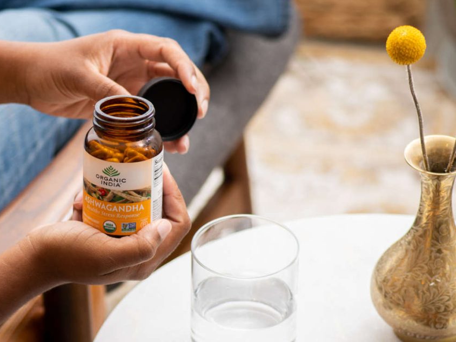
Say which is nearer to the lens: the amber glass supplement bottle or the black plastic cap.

the amber glass supplement bottle

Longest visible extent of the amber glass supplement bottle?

3.7 inches

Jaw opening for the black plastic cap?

2.0 inches

